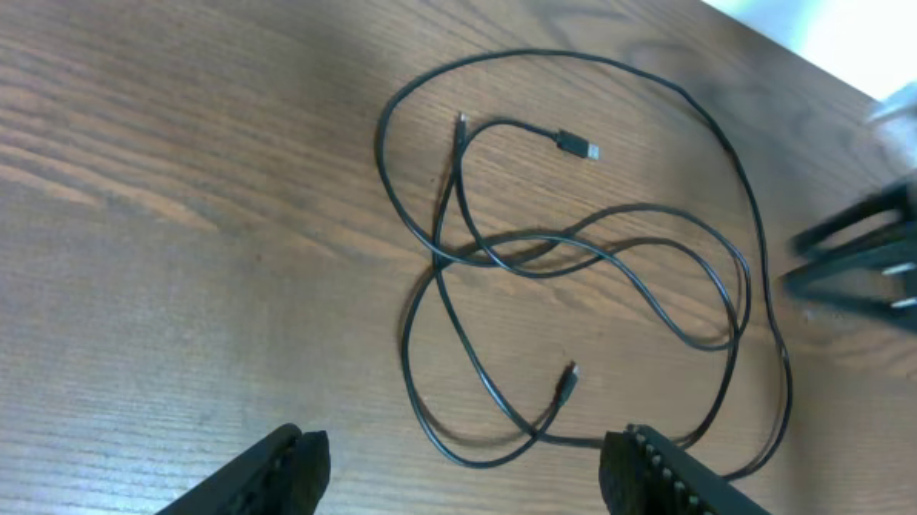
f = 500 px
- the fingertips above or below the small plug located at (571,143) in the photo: Below.
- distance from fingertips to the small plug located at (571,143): 37 centimetres.
